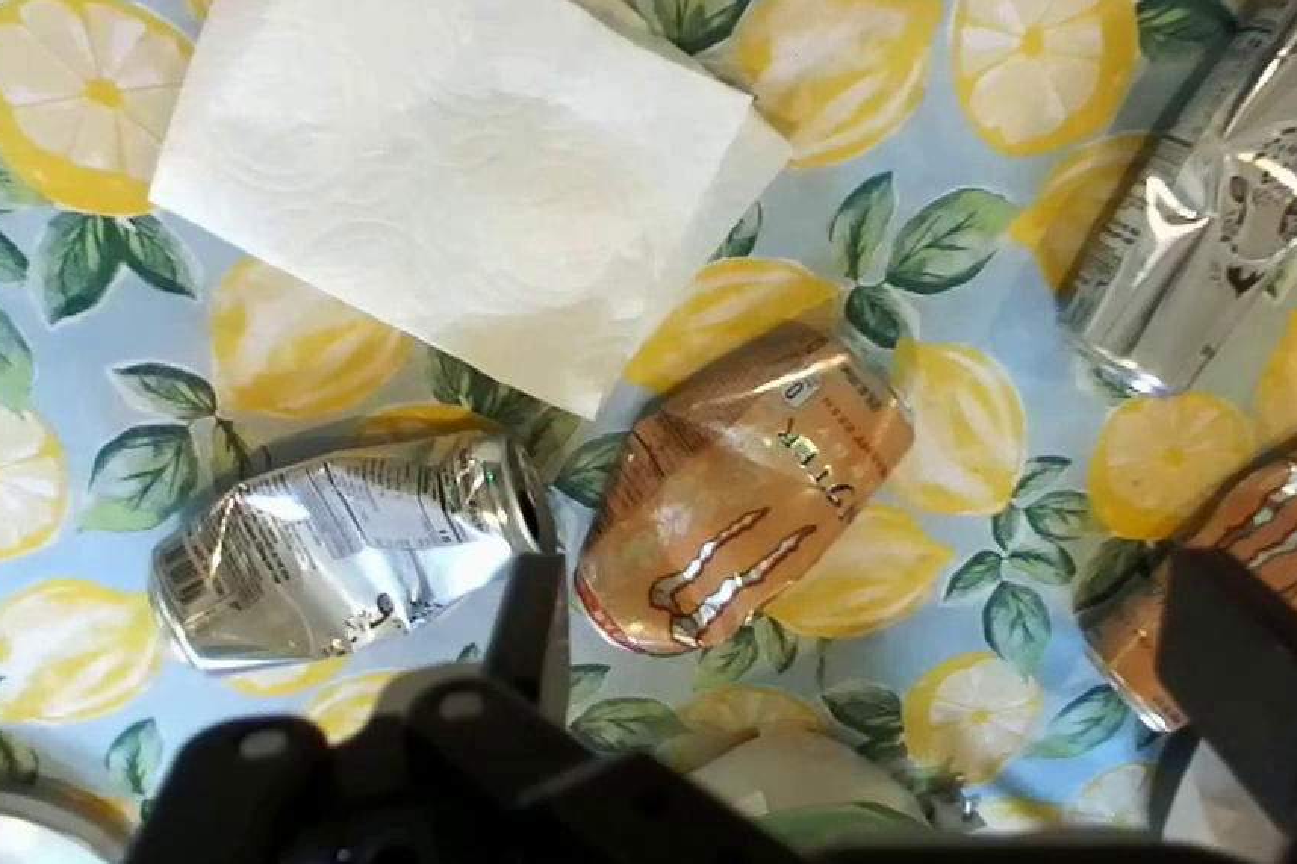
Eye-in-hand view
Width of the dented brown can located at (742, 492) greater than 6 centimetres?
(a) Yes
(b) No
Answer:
a
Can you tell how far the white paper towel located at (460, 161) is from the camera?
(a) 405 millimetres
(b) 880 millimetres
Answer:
a
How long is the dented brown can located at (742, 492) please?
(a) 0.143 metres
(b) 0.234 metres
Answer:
a
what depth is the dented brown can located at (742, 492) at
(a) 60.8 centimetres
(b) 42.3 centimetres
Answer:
b
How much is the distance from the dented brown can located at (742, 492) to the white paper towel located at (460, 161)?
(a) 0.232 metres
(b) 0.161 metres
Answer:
b
